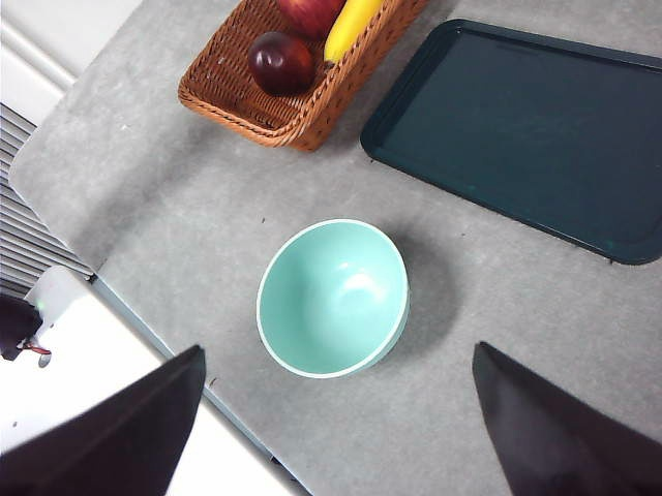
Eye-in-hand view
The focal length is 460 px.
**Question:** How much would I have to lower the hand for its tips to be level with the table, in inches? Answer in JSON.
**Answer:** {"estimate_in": 9.1}

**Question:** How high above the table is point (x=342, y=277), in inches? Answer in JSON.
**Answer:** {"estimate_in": 0.7}

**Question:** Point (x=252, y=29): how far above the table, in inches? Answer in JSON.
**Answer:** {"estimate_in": 1.5}

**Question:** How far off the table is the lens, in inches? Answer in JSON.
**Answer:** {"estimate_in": 13.6}

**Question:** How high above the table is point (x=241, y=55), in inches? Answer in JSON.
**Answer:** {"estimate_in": 1.2}

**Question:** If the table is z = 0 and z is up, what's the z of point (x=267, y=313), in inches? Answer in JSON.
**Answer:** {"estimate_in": 2.9}

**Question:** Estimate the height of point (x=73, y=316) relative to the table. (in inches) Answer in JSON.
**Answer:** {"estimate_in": 0.0}

